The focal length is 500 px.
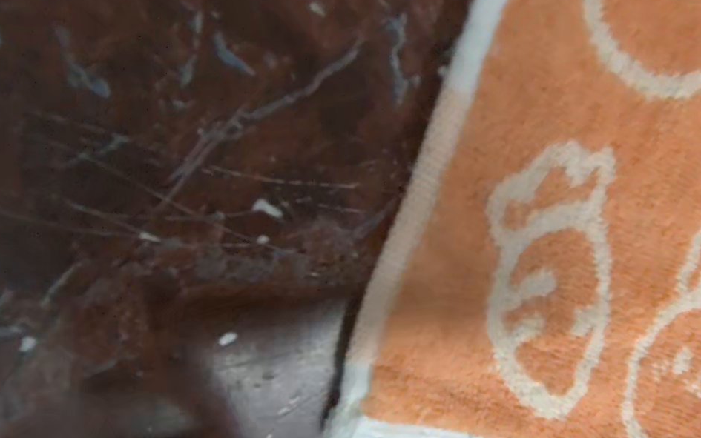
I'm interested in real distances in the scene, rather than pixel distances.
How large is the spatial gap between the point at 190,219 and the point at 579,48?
0.262 ft

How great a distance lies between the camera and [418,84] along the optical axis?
98 mm

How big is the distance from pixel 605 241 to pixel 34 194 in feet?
0.36

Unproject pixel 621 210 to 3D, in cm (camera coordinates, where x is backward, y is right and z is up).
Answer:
(-10.9, 6.5, 0.2)

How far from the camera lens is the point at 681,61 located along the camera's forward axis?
10.1 centimetres

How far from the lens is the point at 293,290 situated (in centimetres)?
10.4

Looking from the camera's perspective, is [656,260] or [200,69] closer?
[200,69]

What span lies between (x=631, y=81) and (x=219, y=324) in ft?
0.32

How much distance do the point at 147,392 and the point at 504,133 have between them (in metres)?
0.08

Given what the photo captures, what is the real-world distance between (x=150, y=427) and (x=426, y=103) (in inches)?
3.16

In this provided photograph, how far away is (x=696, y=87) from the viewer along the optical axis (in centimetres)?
10.3

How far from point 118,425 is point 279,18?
0.251 ft

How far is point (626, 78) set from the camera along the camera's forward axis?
0.327ft

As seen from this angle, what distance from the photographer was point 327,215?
10.1 centimetres

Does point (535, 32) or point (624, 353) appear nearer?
point (535, 32)

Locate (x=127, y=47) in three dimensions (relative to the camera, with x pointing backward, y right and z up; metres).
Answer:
(-0.088, -0.032, 0.024)

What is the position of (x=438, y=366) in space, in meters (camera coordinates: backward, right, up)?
(-0.110, 0.020, -0.031)

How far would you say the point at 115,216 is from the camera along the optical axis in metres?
0.09

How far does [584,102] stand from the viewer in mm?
100

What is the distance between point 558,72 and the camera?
9.7 cm
